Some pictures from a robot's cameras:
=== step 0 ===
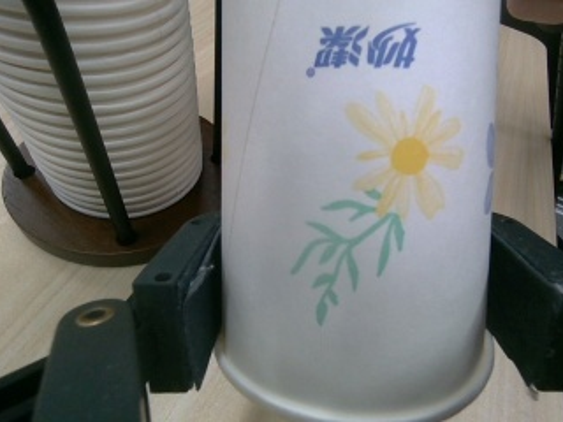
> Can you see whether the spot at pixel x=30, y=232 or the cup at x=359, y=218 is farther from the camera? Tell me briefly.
The farther one is the spot at pixel x=30, y=232.
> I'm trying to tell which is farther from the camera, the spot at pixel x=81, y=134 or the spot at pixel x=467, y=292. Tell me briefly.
The spot at pixel x=81, y=134 is further.
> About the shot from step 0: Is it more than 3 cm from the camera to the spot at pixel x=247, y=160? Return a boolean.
True
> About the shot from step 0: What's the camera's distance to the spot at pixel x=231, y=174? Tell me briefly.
Maybe 6 cm.
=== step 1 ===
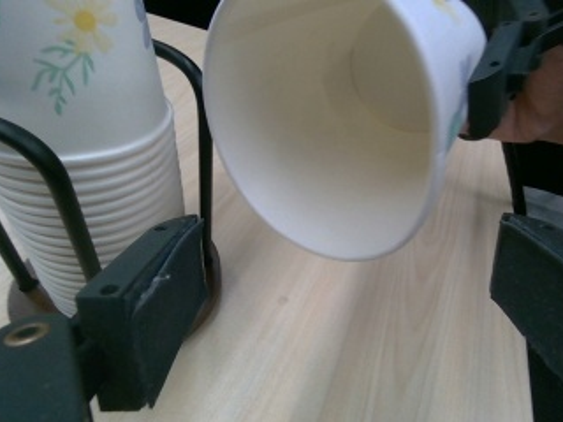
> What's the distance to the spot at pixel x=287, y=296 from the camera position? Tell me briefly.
Approximately 24 cm.
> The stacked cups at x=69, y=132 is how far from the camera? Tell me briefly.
Maybe 13 cm.
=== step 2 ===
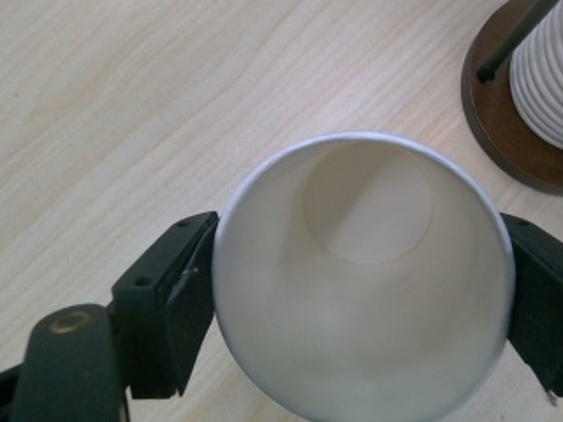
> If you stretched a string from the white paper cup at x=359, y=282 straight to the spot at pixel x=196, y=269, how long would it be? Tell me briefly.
approx 6 cm
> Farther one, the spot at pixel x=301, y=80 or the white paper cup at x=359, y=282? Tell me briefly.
Farther: the spot at pixel x=301, y=80
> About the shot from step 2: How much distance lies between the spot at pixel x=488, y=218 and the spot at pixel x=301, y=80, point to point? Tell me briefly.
About 14 cm, straight-line.
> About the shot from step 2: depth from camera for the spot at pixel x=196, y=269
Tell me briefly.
Depth: 8 cm.
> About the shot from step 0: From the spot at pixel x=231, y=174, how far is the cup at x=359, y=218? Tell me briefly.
About 2 cm, straight-line.
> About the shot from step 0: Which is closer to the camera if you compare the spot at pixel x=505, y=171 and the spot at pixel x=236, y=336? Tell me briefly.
It looks like the spot at pixel x=236, y=336 is nearer.
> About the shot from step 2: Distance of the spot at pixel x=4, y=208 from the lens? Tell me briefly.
It's roughly 19 cm from the lens.
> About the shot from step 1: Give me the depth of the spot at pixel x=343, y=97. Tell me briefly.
15 cm from the camera.
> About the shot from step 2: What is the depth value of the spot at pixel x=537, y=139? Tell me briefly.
I'd estimate 17 cm.
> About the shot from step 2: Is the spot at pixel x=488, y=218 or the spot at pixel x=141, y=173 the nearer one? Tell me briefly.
Closer: the spot at pixel x=488, y=218
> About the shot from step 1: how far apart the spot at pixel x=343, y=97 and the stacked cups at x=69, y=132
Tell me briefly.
Estimated: 10 cm.
